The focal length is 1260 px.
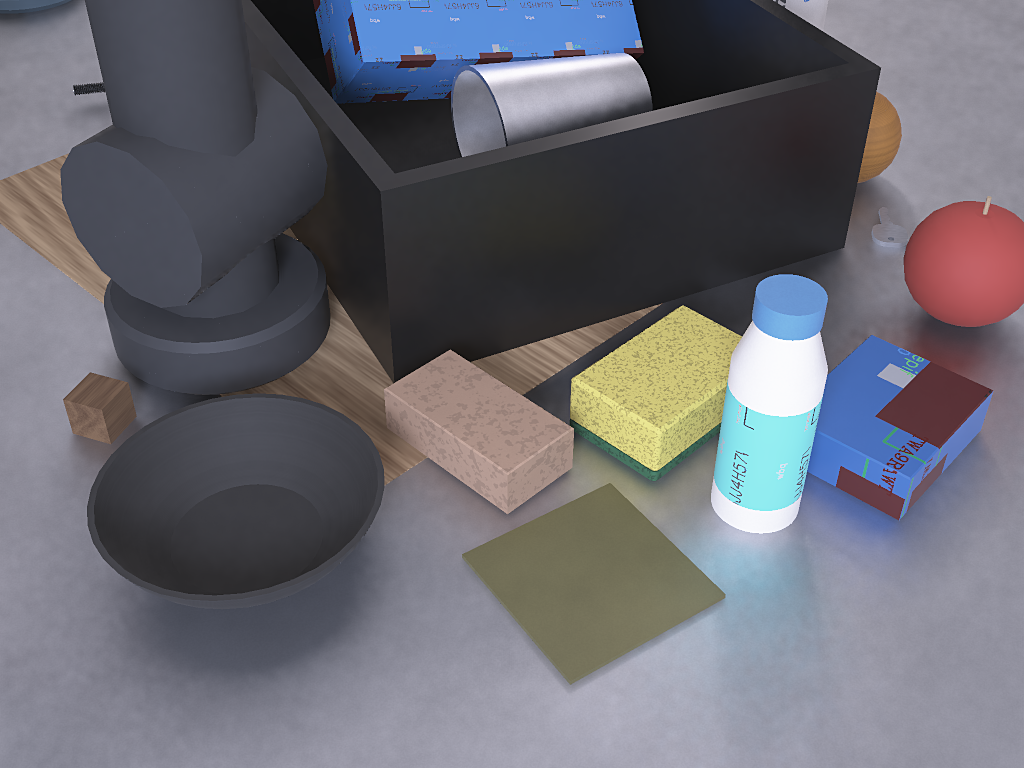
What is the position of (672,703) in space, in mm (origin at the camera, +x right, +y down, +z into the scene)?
(66, 132, 521)

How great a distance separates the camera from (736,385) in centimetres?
55.4

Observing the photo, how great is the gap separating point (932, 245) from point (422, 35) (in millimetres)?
327

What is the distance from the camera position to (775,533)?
59.5cm

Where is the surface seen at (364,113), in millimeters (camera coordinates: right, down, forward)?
(-106, -194, 906)

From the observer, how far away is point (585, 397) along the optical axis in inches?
24.73

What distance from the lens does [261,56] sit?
0.735 metres

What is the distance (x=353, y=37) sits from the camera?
2.503 ft

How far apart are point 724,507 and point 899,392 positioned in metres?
0.113

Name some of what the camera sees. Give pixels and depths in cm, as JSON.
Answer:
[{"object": "tile", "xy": [592, 581], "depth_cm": 56.9}, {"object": "bowl", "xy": [236, 500], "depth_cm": 60.5}]

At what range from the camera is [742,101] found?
2.206 feet

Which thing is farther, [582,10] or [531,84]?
[582,10]

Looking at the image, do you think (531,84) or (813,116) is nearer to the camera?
(813,116)

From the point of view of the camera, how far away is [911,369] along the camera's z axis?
2.118 ft

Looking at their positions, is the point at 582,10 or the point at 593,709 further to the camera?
the point at 582,10

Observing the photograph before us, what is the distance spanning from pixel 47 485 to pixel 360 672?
19.8cm

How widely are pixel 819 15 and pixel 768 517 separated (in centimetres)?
44.7

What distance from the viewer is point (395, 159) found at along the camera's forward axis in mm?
856
